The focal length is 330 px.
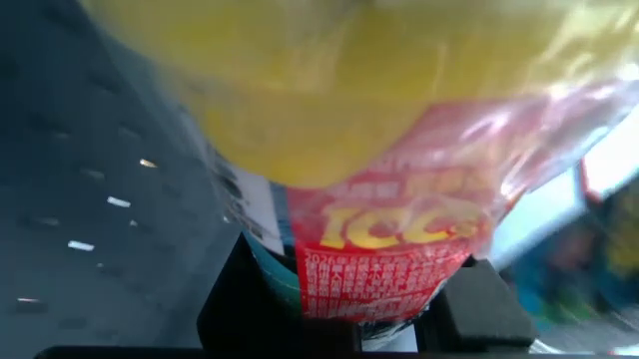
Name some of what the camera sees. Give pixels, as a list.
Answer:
- can (399,249)

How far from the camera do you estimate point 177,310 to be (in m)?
0.224
